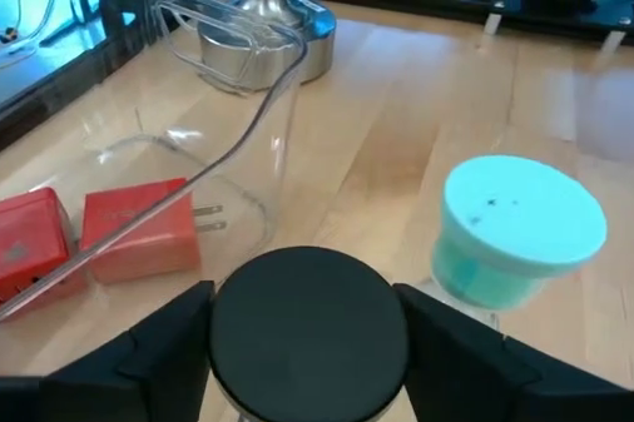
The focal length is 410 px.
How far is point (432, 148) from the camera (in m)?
0.29
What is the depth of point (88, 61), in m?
0.36
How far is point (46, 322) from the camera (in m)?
0.20
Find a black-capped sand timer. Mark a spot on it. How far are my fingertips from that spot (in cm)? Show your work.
Where the fingertips would meet: pixel (300, 300), depth ~ 11.0 cm
Black-capped sand timer: pixel (307, 328), depth ~ 9.0 cm
Ahead = object depth - fingertip depth = 9.0 - 11.0 = -2.0 cm
Right of the fingertips ~ 0.0 cm
Down from the fingertips ~ 0.3 cm
Straight-line distance = sqrt(ahead**2 + right**2 + down**2) = sqrt((-2.0)**2 + 0.0**2 + 0.3**2) = 2.0 cm
